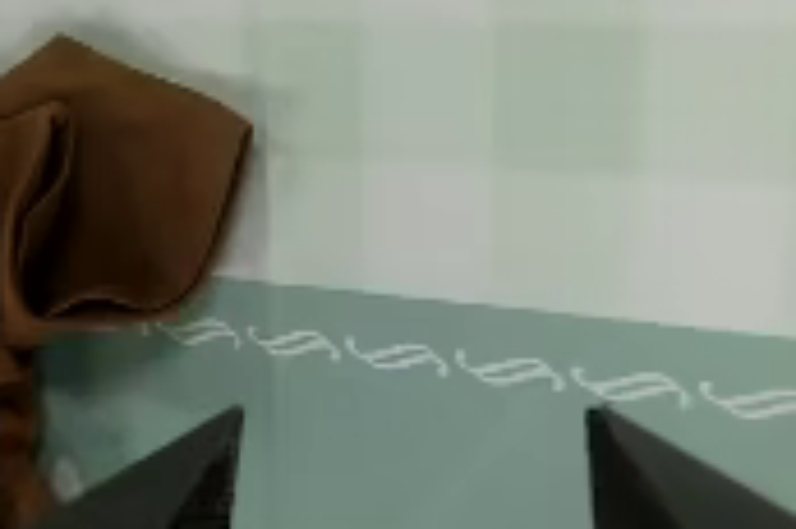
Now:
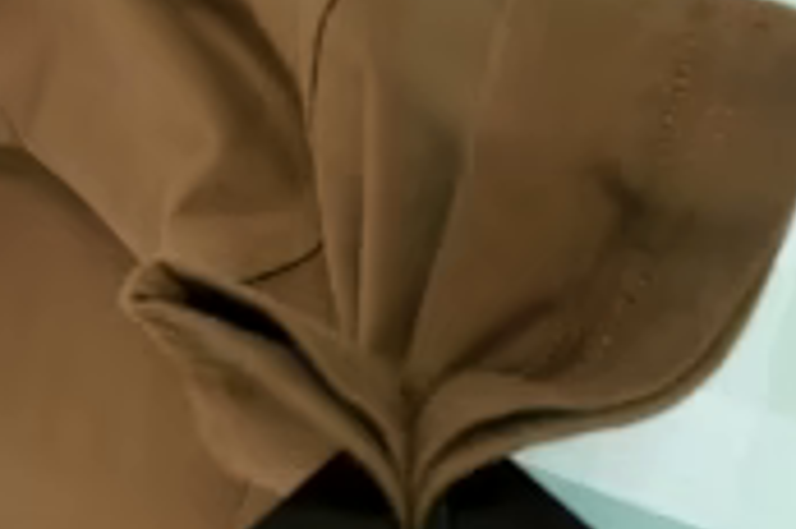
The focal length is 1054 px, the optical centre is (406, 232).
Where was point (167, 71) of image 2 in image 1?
out of view
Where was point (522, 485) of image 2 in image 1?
on the gripper
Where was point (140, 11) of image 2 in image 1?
out of view
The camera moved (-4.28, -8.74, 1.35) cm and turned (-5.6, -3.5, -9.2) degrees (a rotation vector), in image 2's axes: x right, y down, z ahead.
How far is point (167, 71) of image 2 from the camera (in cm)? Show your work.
In image 1: out of view, so can't triangulate
Depth ≈ 25.2 cm
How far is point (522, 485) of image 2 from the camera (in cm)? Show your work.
In image 1: it moves with the camera, so can't triangulate
Depth ≈ 15.6 cm
